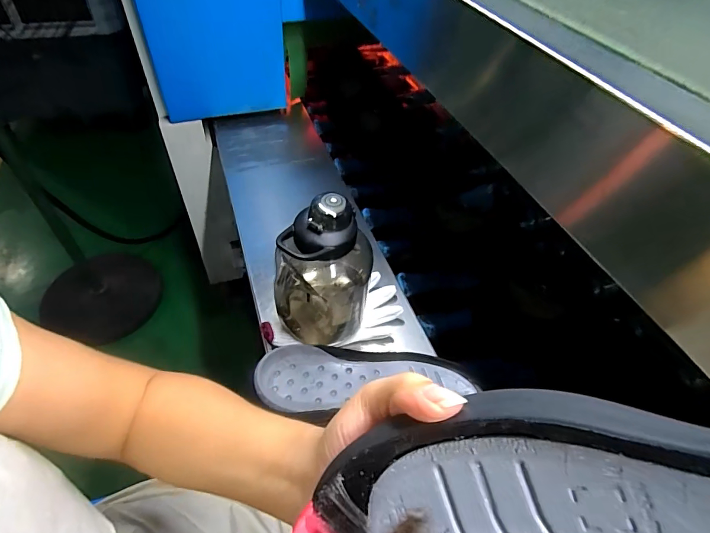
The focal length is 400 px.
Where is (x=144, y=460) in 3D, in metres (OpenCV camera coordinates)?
(-0.155, 0.142, 0.282)

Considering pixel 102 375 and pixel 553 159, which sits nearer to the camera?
pixel 102 375

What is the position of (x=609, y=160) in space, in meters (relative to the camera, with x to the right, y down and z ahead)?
(0.186, -0.078, 0.317)

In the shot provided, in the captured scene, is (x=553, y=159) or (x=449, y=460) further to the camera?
(x=553, y=159)

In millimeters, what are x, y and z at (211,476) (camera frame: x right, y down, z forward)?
(-91, 131, 244)

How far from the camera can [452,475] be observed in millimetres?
169

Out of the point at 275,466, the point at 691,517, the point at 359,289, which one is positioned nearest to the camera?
the point at 691,517

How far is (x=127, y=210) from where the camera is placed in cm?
158.1

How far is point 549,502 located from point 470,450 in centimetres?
3.1

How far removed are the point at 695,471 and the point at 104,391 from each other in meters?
0.286

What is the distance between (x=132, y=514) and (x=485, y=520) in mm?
340

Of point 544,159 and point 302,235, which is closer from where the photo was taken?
point 544,159

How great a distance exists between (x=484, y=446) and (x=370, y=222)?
28.08 inches

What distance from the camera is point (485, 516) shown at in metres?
0.164

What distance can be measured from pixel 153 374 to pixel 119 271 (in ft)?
4.050

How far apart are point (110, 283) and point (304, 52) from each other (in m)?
0.971

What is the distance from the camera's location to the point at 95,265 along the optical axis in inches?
51.36

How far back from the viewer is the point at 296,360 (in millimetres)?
543

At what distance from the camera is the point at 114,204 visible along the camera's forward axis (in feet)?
5.173

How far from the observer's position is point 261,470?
226 mm

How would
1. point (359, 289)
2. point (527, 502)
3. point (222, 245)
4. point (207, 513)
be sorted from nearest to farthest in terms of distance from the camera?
1. point (527, 502)
2. point (207, 513)
3. point (359, 289)
4. point (222, 245)

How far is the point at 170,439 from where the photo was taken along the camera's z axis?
0.260 meters

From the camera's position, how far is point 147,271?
4.550ft
